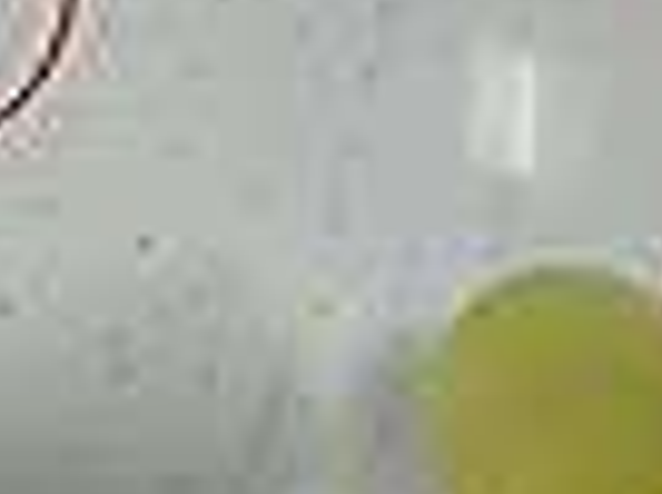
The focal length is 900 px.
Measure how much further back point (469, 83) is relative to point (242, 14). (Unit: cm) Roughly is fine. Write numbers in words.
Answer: four centimetres
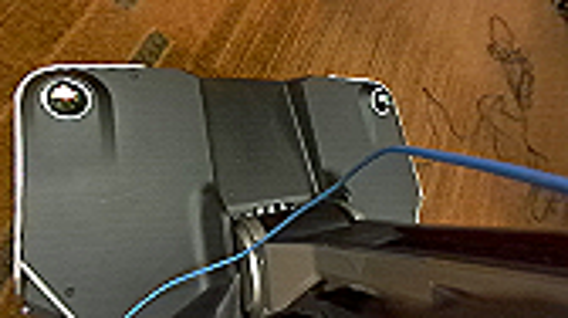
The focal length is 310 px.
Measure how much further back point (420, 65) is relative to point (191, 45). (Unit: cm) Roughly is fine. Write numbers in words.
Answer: twenty-eight centimetres
